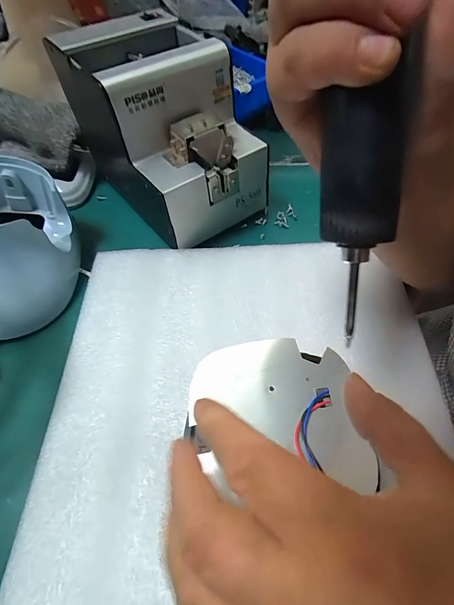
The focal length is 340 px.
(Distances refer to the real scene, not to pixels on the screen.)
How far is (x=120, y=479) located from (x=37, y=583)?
0.228 feet

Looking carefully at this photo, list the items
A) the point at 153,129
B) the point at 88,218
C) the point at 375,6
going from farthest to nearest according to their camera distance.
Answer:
the point at 88,218, the point at 153,129, the point at 375,6

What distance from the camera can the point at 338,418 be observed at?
0.20 m

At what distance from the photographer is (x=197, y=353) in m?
0.29

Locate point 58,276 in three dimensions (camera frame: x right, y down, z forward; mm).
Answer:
(-159, -22, 351)

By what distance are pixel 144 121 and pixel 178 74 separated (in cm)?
5.0

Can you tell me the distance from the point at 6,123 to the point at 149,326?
30.5 cm

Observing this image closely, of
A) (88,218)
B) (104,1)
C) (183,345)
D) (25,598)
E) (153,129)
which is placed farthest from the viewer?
(104,1)

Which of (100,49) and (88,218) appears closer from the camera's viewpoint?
(100,49)

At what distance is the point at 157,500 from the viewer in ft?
0.75

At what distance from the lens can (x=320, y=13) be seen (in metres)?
0.12

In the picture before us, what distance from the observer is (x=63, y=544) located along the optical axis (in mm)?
221

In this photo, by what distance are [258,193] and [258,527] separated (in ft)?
1.12

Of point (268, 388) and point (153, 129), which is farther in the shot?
point (153, 129)

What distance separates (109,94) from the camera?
0.30 meters

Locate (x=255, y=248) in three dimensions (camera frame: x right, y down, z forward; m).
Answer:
(0.031, -0.053, 0.357)

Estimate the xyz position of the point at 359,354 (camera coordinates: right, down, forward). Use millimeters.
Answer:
(110, 44, 268)

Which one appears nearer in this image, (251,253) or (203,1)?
(251,253)

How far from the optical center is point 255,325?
305 mm

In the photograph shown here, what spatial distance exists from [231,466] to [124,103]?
30.3 centimetres

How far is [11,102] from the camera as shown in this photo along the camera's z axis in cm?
43.0

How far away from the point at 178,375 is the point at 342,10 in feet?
0.80

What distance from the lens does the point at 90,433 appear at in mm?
262
